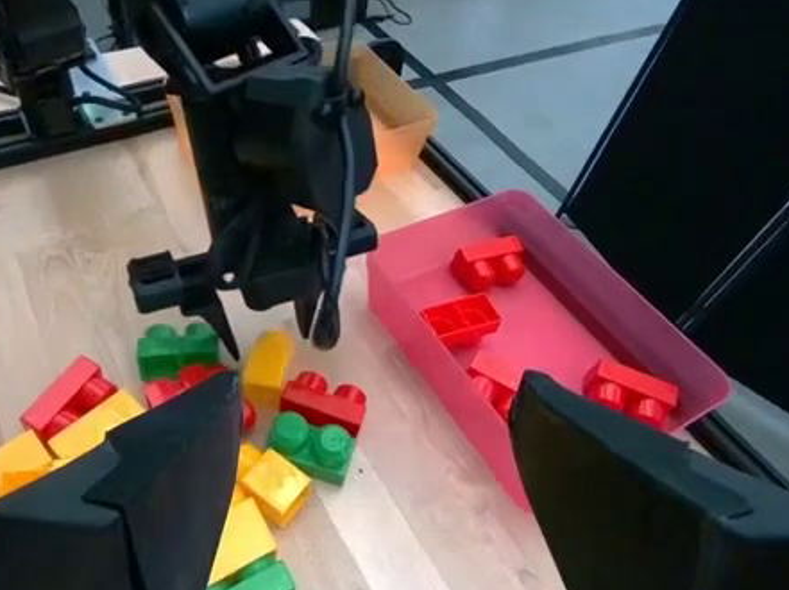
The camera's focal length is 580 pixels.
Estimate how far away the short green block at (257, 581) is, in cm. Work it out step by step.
Actual span ≈ 4.6 cm
Edges: (222, 581), (294, 581)
Span in the image = 294 - 222 = 72 px
Depth = focal length * actual span / span in the image = 580 * 4.6 / 72 = 37.1 cm
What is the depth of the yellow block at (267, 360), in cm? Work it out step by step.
Actual span ≈ 6.2 cm
Edges: (255, 405), (276, 331)
Span in the image = sqrt((276 - 255)^2 + (405 - 331)^2) = 77 px
Depth = focal length * actual span / span in the image = 580 * 6.2 / 77 = 46.7 cm
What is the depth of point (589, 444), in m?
0.08
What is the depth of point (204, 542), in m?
0.08
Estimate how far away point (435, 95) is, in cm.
231.3
